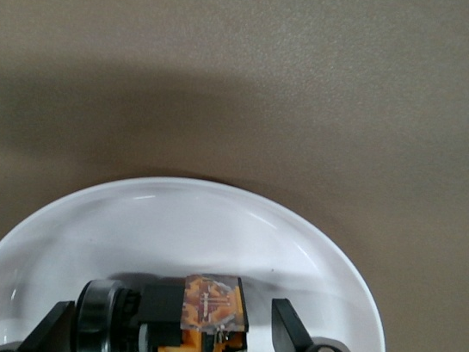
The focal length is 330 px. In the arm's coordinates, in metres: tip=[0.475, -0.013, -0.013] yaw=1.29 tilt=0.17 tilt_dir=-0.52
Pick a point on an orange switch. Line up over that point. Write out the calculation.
Orange switch: at (194, 322)
Spot straight below the gripper: (173, 305)
Gap right in the picture ≈ 0.012 m
Gap up in the picture ≈ 0.023 m (measured parallel to the ground, though from here the point appears below the landing spot)
Picture right, in the arm's axes = (cos(yaw), sin(yaw)) = (cos(1.29), sin(1.29)) = (0.277, 0.961)
Picture up, in the arm's axes = (-sin(yaw), cos(yaw)) = (-0.961, 0.277)
Move = gap right × picture right + gap up × picture up = 0.012 × (0.277, 0.961) + 0.023 × (-0.961, 0.277) = (-0.019, 0.018) m
Target = tip + move = (0.475, -0.013) + (-0.019, 0.018) = (0.456, 0.005) m
Length of the move = √((-0.019)² + 0.018²) = 0.026 m
Lined up to begin with (within 0.02 m)? 0.026 ≥ 0.02, so no
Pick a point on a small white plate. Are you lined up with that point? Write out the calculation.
Small white plate: at (176, 226)
Spot straight below the gripper: (173, 305)
Gap right in the picture ≈ 0.004 m
Gap up in the picture ≈ 0.047 m
Picture right, in the arm's axes = (cos(yaw), sin(yaw)) = (cos(1.29), sin(1.29)) = (0.277, 0.961)
Picture up, in the arm's axes = (-sin(yaw), cos(yaw)) = (-0.961, 0.277)
Move = gap right × picture right + gap up × picture up = 0.004 × (0.277, 0.961) + 0.047 × (-0.961, 0.277) = (-0.044, 0.017) m
Target = tip + move = (0.475, -0.013) + (-0.044, 0.017) = (0.431, 0.004) m
Length of the move = √((-0.044)² + 0.017²) = 0.047 m
Lined up (within 0.02 m)? 0.047 ≥ 0.02, so no
